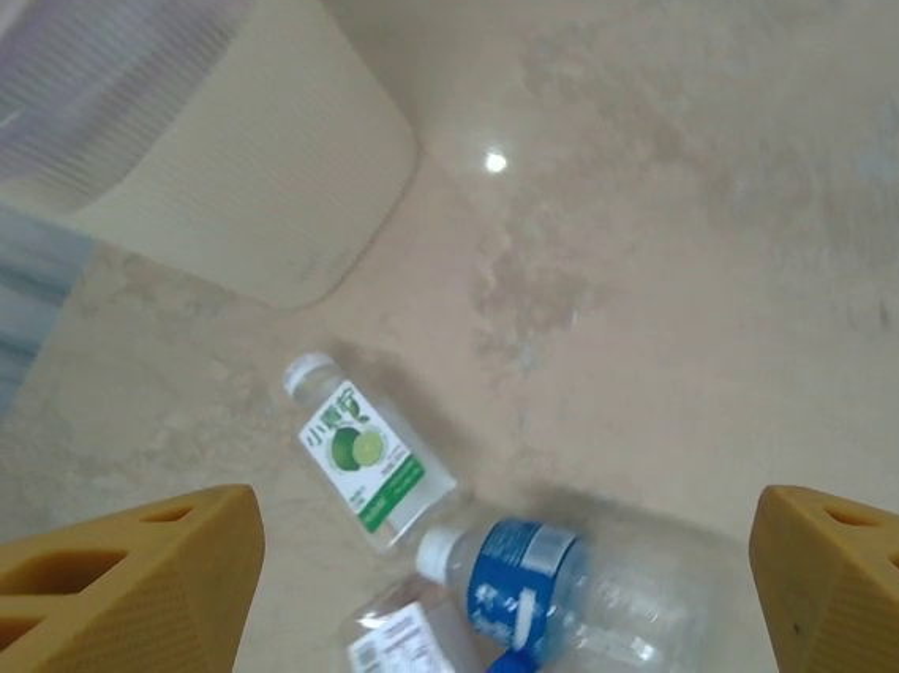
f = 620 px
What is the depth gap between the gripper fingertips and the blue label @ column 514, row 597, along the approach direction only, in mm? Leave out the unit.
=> 140
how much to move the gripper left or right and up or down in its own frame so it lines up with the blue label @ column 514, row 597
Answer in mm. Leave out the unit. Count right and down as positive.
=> (4, 206)
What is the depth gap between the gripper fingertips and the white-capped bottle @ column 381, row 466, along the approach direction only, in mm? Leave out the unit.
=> 232
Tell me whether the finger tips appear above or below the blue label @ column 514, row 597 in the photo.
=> above
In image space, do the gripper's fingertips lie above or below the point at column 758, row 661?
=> above
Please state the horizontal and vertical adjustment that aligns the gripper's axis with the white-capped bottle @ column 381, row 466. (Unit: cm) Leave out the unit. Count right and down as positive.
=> (-8.0, 20.5)
